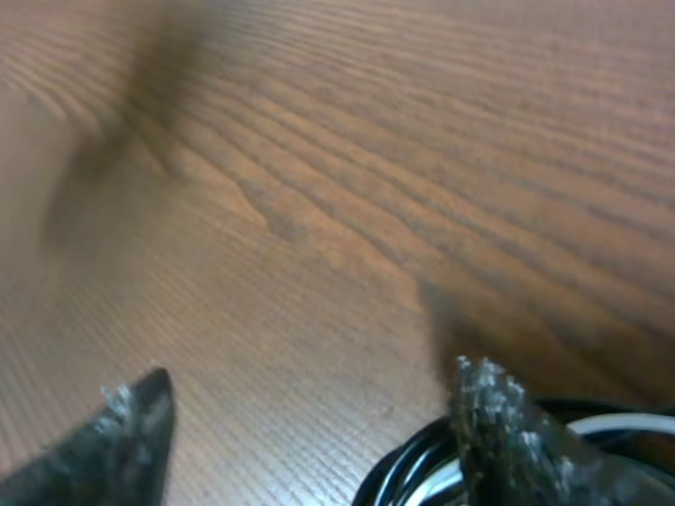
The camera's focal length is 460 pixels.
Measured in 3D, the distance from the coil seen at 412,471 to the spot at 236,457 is 0.076m.
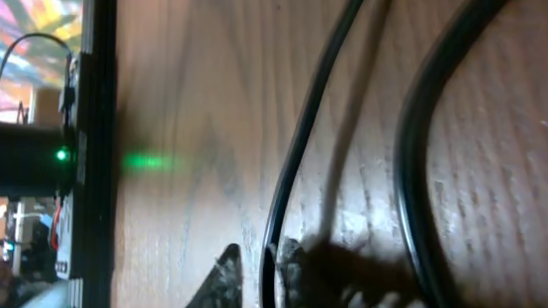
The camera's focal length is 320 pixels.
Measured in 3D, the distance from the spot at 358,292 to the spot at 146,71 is 0.203m.
